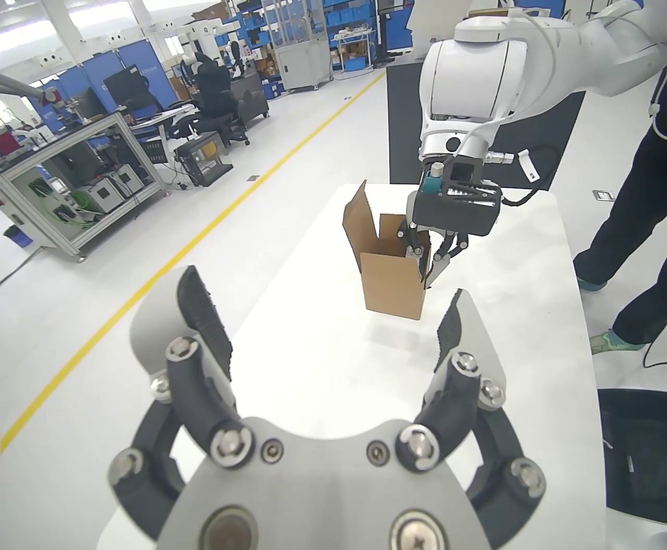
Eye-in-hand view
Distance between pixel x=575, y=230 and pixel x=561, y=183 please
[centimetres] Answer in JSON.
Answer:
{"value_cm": 55.8}
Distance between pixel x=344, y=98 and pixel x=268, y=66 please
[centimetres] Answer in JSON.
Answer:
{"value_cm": 366.3}
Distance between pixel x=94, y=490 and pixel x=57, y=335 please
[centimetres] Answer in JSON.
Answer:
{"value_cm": 123.7}
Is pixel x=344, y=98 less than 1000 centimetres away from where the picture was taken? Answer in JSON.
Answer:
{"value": true}
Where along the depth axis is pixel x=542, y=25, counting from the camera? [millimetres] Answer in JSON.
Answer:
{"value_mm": 214}
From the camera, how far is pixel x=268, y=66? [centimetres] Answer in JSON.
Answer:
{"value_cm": 625.6}
